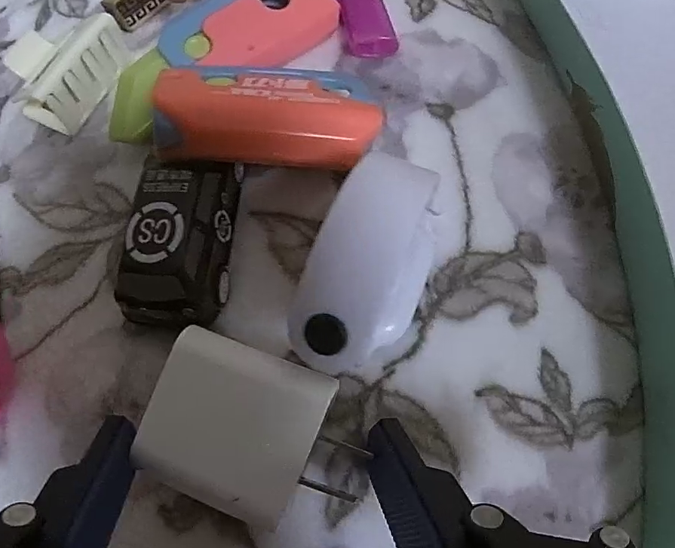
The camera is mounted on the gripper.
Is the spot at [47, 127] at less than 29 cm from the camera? Yes
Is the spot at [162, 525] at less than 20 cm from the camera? Yes
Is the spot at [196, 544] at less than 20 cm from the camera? Yes
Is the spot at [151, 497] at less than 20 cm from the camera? Yes
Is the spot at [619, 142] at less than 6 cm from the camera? No
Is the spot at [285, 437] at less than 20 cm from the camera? Yes
